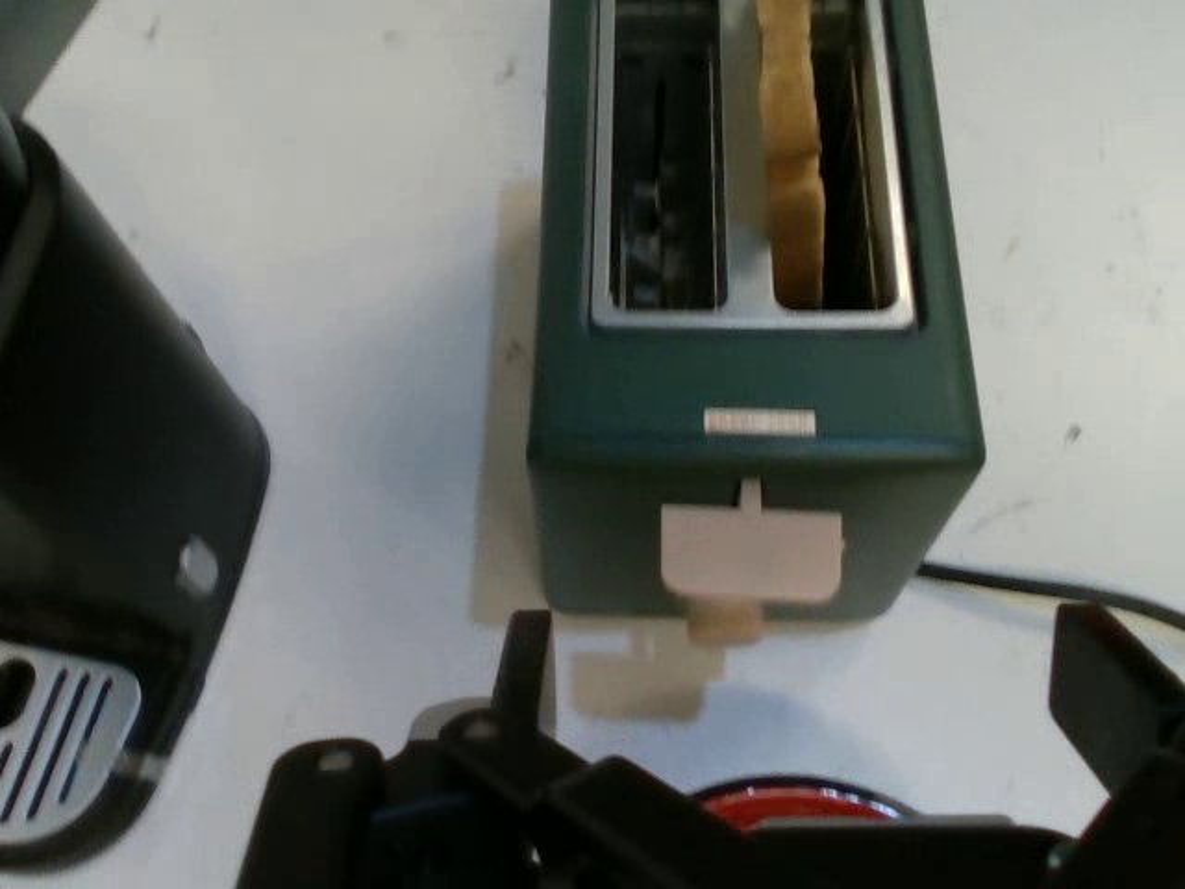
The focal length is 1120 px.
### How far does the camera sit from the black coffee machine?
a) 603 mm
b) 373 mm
b

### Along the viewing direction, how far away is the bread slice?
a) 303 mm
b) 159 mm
a

